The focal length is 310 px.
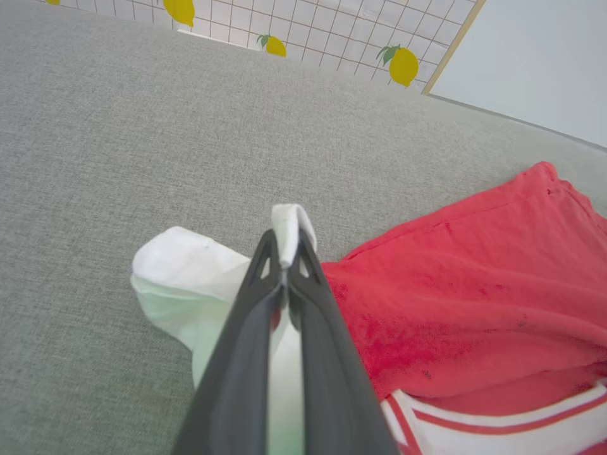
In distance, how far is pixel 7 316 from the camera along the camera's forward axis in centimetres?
11.8

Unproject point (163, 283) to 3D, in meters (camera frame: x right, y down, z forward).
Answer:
(-0.060, 0.024, 0.127)

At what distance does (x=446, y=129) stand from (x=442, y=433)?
0.887ft

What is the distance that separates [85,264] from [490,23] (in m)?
1.131

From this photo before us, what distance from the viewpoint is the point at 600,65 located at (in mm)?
951

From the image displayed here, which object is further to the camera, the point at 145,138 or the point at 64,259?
the point at 145,138

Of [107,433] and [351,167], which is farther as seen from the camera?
[351,167]

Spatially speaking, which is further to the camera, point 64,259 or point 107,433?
point 64,259

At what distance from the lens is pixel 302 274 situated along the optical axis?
83 millimetres

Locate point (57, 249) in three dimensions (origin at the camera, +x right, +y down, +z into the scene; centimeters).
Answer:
(-12.1, 1.1, 13.8)

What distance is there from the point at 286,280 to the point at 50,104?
22.4 centimetres

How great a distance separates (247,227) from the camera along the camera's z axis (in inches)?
6.89

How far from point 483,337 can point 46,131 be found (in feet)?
0.907

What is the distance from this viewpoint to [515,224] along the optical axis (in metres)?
0.237

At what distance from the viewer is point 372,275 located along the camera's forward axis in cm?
17.0

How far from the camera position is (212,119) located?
22.3cm

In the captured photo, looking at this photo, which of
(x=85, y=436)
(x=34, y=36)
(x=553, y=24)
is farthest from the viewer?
(x=553, y=24)

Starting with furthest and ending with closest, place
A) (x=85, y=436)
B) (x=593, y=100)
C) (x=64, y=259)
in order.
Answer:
(x=593, y=100) > (x=64, y=259) > (x=85, y=436)

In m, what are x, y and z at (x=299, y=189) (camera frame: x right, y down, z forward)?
(-0.003, -0.026, 0.203)

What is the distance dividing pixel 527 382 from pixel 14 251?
0.860 ft

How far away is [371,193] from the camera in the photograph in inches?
8.65

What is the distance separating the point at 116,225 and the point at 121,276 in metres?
0.030

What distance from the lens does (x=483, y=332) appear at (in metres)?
0.156
